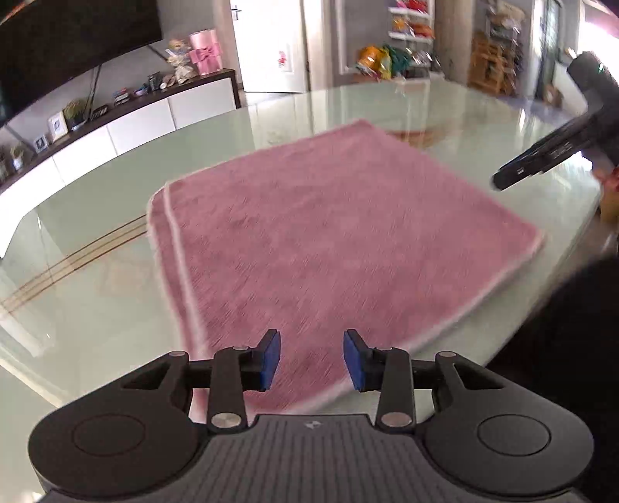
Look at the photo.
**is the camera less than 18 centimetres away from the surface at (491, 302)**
Nope.

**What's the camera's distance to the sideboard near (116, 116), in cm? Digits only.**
124.1

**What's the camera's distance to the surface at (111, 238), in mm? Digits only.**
404

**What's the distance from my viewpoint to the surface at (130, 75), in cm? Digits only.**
124.2

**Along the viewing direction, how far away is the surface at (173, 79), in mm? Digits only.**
1405

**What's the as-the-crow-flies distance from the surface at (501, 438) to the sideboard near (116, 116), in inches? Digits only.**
76.6

